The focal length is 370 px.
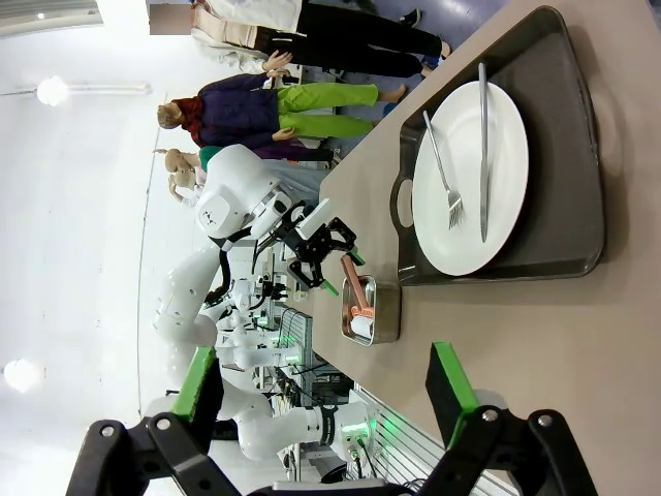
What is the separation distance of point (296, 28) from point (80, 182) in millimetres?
3597

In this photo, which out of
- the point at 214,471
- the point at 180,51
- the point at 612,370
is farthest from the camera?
the point at 180,51

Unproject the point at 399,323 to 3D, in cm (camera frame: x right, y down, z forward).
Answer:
(12.1, 12.4, 65.6)

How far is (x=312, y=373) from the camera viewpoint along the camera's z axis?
2173 mm

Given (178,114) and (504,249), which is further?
(178,114)

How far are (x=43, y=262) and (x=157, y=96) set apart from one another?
98.71 inches

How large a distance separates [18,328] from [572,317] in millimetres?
5150

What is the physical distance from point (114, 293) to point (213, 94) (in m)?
2.899

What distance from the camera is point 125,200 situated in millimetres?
3944

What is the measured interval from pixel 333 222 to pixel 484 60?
40.9 cm

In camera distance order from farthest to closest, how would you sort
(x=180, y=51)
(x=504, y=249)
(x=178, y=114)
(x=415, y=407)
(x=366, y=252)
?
(x=180, y=51) > (x=178, y=114) > (x=366, y=252) > (x=415, y=407) > (x=504, y=249)

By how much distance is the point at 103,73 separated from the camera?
369.9cm

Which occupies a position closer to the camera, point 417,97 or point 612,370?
point 612,370

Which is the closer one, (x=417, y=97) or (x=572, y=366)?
(x=572, y=366)

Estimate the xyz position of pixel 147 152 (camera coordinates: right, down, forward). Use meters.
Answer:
(-2.242, -1.242, 4.052)

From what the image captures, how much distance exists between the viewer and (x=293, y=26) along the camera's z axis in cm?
155.7

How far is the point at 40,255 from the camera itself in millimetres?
3527

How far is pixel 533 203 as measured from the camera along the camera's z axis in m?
0.367

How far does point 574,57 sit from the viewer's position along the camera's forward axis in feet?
0.908

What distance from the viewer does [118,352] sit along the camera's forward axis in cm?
382.1

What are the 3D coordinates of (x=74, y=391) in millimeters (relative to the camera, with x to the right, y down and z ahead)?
(-3124, 1660, 3576)

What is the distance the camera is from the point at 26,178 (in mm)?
3466

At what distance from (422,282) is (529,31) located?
0.385 m
